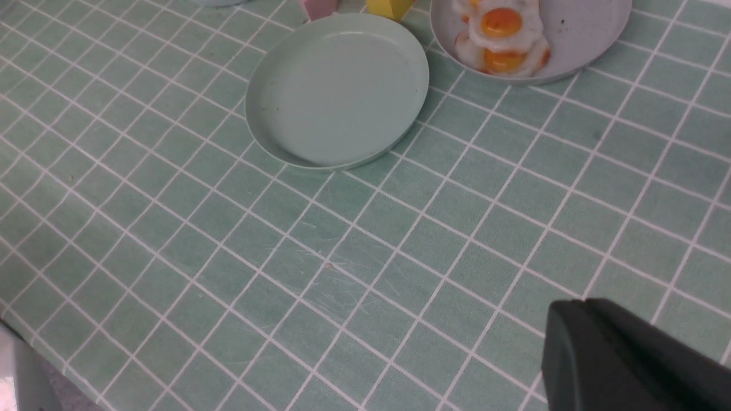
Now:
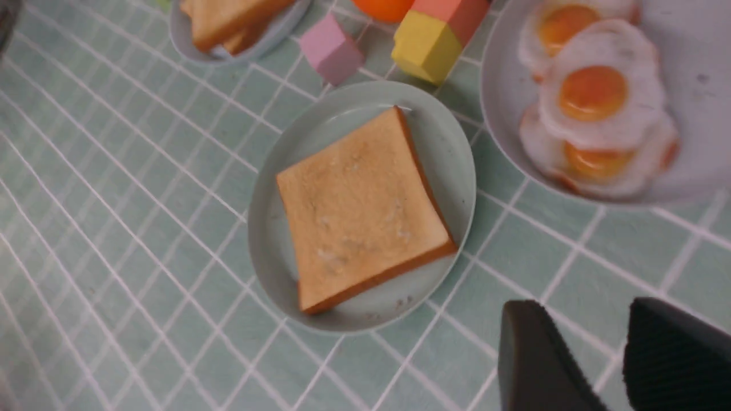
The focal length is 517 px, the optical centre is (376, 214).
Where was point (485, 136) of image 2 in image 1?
[430, 53]
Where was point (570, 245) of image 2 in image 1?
[487, 111]
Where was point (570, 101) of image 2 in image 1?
[488, 26]
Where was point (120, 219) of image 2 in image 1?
[103, 120]
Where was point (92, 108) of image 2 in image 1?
[67, 38]
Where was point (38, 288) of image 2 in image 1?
[3, 181]
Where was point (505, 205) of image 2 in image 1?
[445, 92]
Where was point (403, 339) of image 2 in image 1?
[375, 176]
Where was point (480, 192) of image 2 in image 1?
[429, 85]
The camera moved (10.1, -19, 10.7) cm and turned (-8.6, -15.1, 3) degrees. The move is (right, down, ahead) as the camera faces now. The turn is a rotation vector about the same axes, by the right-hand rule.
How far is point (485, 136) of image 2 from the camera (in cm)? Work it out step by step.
Same point in image 1: (430, 53)
Lens distortion: small
With the camera's turn undone = (430, 53) rotated by (8.6, 15.1, -3) degrees = (572, -59)
Shift in y = -59 - 136 = -195 px
Pixels from centre = -59 - 214 = -273 px
Depth = (focal length * move down - pixels from centre * move ahead) / shift = (517 * (-19) - (-273) * 10.7) / (-195) = (-9823 - (-2921.1)) / (-195) = -6901.9 / (-195) = 35.4 cm
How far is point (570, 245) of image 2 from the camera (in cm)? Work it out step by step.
Same point in image 1: (487, 111)
Lens distortion: small
With the camera's turn undone = (487, 111) rotated by (8.6, 15.1, -3) degrees = (642, 1)
Shift in y = 1 - 245 = -244 px
Pixels from centre = 1 - 214 = -213 px
Depth = (focal length * move down - pixels from centre * move ahead) / shift = (517 * (-19) - (-213) * 10.7) / (-244) = (-9823 - (-2279.1)) / (-244) = -7543.9 / (-244) = 30.9 cm
